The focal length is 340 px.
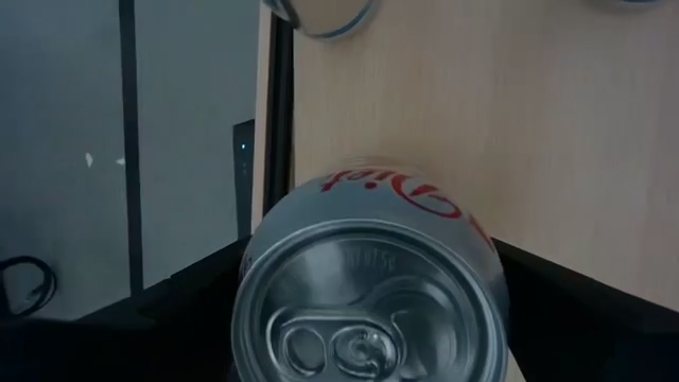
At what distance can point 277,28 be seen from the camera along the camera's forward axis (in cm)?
31.8

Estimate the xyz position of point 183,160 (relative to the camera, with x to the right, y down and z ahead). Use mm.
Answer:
(-609, -128, 1312)

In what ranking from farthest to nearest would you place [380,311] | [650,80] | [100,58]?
1. [100,58]
2. [650,80]
3. [380,311]

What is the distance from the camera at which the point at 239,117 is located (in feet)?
4.01

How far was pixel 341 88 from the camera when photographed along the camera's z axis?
0.580ft

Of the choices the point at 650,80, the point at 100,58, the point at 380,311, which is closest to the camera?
the point at 380,311

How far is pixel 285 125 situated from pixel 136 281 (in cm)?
147.9

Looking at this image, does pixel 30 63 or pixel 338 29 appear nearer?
pixel 338 29

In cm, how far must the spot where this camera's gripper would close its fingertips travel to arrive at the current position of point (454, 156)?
8.4

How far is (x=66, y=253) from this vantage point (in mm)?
1550

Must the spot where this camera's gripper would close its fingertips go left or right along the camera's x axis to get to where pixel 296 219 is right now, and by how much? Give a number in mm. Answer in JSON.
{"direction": "left", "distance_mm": 21}

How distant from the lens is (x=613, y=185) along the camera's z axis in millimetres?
154

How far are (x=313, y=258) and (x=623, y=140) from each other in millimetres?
155

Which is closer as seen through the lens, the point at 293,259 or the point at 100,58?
the point at 293,259

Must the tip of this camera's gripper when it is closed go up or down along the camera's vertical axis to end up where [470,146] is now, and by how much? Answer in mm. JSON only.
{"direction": "up", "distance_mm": 42}

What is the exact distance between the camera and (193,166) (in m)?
1.30

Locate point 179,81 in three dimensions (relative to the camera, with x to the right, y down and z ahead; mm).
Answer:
(-601, -419, 1265)

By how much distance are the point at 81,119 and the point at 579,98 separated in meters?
1.75

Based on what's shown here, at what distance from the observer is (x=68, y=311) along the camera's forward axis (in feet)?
5.28

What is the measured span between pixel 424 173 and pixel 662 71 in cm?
10.6

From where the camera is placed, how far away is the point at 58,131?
1.45 metres

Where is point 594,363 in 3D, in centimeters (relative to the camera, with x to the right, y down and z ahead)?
(4.8, 3.2, 6.5)

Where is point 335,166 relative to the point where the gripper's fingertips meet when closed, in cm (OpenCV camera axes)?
(-1.3, -3.4, 7.4)

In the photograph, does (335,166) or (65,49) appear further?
(65,49)

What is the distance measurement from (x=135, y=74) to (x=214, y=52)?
1.189ft

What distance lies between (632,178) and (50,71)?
6.278 feet

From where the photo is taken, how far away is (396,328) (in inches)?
2.96
